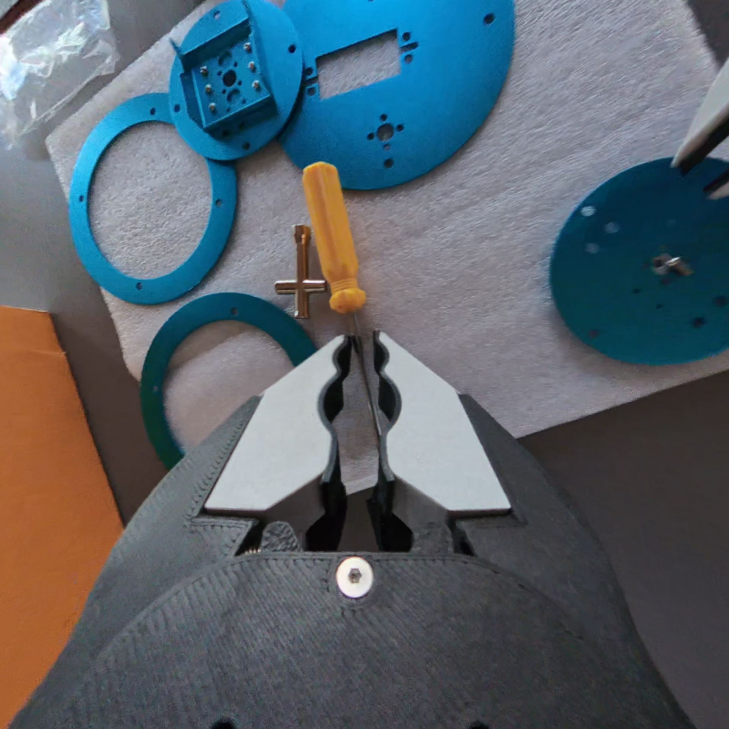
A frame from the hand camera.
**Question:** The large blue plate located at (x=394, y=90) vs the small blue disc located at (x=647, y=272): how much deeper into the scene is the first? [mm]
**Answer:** 23 mm

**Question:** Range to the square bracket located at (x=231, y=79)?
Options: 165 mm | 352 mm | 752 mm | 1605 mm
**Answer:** 165 mm

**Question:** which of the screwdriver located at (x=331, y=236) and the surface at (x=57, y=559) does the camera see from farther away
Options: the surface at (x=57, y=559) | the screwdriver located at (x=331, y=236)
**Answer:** the surface at (x=57, y=559)

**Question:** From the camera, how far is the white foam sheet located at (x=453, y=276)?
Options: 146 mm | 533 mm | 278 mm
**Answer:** 146 mm

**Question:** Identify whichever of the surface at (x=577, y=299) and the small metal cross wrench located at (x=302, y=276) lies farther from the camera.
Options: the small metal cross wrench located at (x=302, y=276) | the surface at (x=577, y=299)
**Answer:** the small metal cross wrench located at (x=302, y=276)

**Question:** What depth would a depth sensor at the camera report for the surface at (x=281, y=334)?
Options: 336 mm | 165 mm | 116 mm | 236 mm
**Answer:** 165 mm

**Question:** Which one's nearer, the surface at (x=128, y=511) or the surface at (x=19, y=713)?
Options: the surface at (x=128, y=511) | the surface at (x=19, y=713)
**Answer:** the surface at (x=19, y=713)

